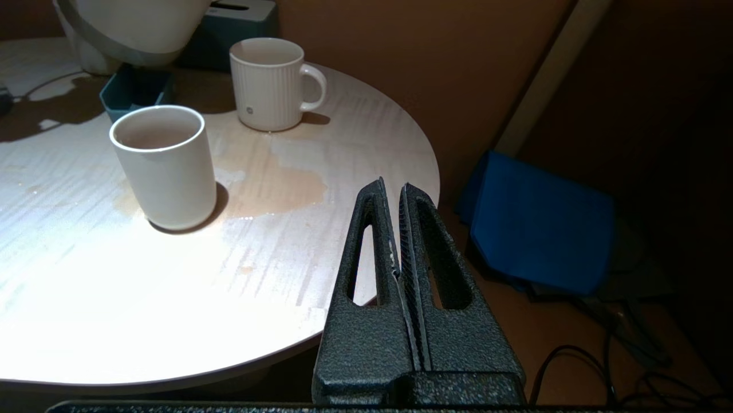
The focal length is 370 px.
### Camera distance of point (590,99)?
70.0 cm.

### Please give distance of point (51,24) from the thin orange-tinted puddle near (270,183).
59.8 cm.

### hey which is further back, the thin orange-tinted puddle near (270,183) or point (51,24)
Point (51,24).

